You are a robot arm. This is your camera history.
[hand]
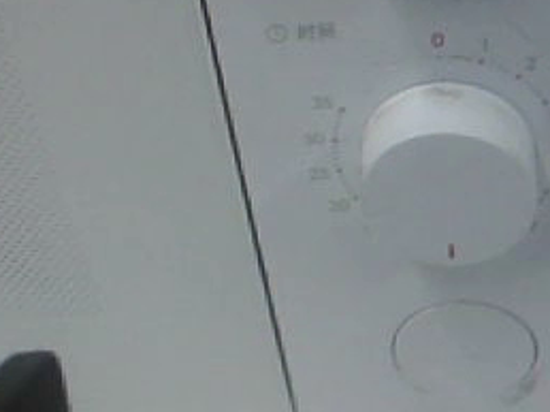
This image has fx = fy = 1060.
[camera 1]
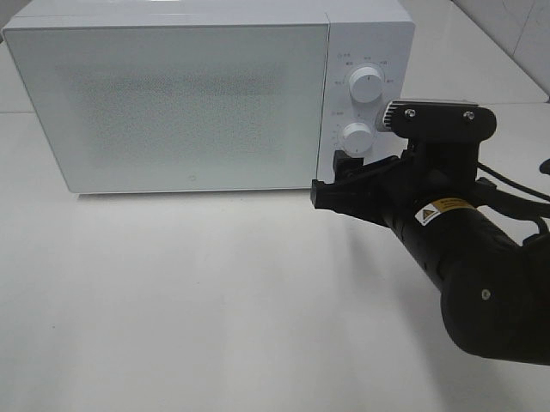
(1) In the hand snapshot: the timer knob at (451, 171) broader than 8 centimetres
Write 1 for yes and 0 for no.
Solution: 0
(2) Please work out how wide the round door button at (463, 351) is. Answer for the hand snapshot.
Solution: ~3.5 centimetres
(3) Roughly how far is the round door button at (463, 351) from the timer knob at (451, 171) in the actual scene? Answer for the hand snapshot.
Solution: ~7.0 centimetres
